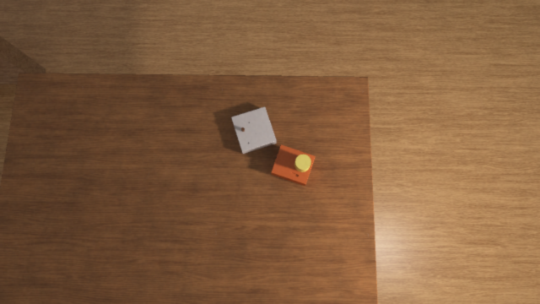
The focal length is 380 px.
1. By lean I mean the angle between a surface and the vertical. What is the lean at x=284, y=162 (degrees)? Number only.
90
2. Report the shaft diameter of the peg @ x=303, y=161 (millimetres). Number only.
39
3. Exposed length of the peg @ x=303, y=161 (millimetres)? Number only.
38
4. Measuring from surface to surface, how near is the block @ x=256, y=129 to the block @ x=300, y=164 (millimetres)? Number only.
17
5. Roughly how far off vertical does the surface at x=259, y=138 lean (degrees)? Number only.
90
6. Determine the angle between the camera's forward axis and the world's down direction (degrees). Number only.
12
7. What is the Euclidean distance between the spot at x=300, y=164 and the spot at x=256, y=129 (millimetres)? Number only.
161
